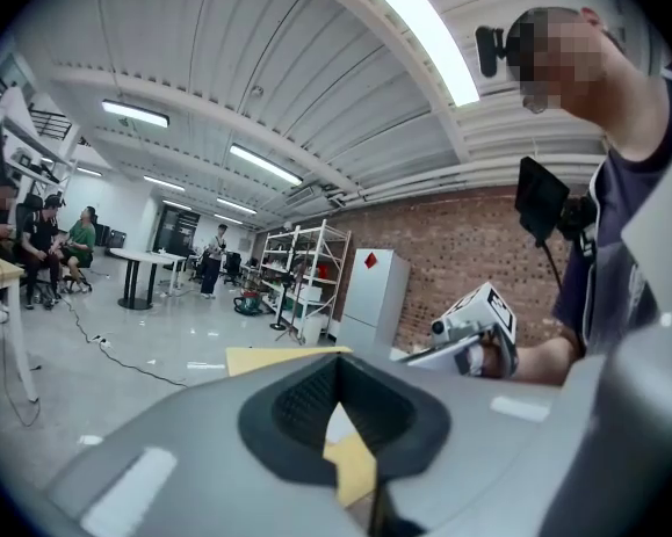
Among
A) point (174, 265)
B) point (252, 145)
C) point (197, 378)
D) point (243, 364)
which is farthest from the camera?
point (174, 265)

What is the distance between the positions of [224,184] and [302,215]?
2.347 meters

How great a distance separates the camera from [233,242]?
5.562 m

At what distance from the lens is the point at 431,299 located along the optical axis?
77.02 inches

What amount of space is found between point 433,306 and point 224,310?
356.5cm

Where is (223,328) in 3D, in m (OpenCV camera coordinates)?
(-1.663, 0.902, 2.254)

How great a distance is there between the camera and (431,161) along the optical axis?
6.691 ft

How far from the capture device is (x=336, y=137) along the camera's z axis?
2.014m

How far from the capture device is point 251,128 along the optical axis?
5.981 feet

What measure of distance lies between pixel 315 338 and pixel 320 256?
1441 millimetres

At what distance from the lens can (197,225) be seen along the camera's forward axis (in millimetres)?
4834

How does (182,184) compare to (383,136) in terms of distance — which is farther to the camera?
(182,184)

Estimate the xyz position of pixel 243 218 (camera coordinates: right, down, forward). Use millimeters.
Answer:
(-3218, -1729, 5504)

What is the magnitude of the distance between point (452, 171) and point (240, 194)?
17.081 ft

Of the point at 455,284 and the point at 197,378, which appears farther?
the point at 455,284

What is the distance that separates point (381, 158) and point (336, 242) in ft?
5.793

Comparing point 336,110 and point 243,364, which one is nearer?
point 243,364

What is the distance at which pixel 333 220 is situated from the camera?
3.766 meters

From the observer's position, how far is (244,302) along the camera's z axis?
3286mm

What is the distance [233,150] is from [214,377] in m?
2.771

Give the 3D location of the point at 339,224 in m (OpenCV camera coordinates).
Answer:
(0.074, -0.926, 3.586)

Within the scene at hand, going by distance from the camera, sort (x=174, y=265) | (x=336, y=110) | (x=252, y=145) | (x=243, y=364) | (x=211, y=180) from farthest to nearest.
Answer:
(x=211, y=180)
(x=174, y=265)
(x=252, y=145)
(x=336, y=110)
(x=243, y=364)

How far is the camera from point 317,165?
8.275ft
